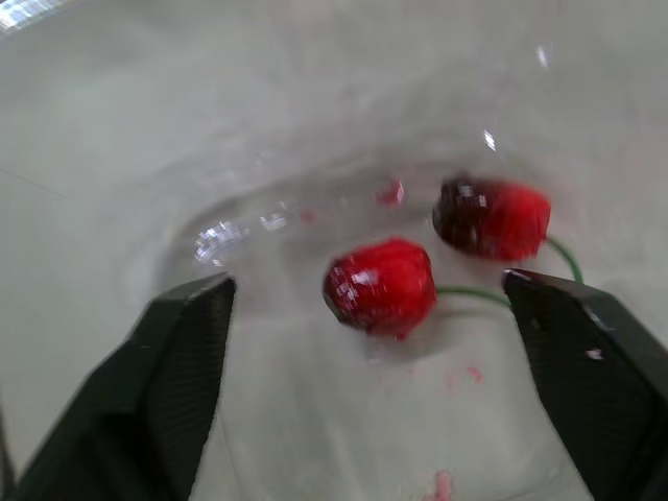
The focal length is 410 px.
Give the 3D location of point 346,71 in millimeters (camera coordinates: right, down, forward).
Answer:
(5, -66, 151)

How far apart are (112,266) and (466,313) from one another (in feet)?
0.403

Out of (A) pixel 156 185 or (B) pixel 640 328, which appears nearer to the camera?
(B) pixel 640 328

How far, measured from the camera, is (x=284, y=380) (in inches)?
5.27

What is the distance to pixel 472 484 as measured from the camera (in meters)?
0.122

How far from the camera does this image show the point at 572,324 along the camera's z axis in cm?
7.3

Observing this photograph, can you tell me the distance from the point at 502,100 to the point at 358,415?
116 mm

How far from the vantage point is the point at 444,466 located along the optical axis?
0.124 m

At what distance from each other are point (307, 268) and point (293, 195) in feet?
0.086

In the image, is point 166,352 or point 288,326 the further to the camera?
point 288,326

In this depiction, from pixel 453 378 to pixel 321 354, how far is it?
4.2 cm

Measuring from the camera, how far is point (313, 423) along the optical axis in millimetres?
131

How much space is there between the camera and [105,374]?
0.062 metres

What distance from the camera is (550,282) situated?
8.7 centimetres

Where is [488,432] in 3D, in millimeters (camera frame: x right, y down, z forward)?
(48, 55, 124)

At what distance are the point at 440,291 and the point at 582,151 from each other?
6.6cm

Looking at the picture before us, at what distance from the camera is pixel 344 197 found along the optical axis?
142 mm

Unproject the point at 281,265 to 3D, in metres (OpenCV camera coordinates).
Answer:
(-0.018, 0.005, 0.140)

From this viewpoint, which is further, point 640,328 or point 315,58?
point 315,58

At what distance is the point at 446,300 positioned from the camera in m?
0.132

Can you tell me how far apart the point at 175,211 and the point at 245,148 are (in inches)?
1.33
